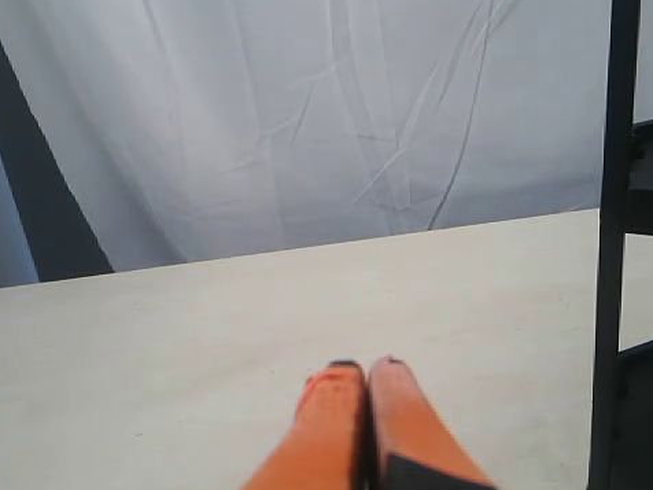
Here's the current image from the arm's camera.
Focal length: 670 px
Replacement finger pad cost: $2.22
### Estimate the distance from the camera to point x=89, y=290. Roughly is fine.
27 inches

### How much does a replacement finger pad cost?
A replacement finger pad costs $2.22.

### How far back from the lens is the point at x=616, y=203? Roughly is fine.
12 inches

### I want to know how far point x=89, y=290 is from the point at x=616, y=203. Roughly is fine.
21 inches

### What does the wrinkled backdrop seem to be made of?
Thin fabric or plastic sheeting

### Find the distance between point x=404, y=176 and the camera. Roughly is fine.
31 inches

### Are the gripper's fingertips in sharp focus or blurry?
Somewhat blurry

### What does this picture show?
Two orange gripper fingers point over a mostly bare, pale tabletop, with a wrinkled light grey sheet behind it and a black frame on the right.

